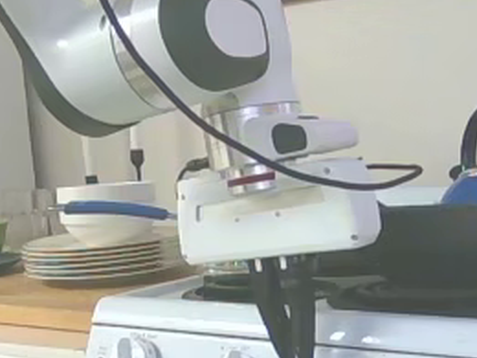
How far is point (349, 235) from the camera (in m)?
0.57
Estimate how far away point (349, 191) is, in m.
0.56
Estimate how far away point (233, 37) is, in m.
0.52
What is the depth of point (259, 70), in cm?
55.6
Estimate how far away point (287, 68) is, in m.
0.61
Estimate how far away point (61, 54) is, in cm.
54.0
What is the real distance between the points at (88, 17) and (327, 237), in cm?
24.3
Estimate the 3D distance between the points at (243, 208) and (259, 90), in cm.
10.4
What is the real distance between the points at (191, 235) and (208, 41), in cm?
21.4
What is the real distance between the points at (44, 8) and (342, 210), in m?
0.27
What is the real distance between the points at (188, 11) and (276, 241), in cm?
20.1
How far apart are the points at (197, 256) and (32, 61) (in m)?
0.22
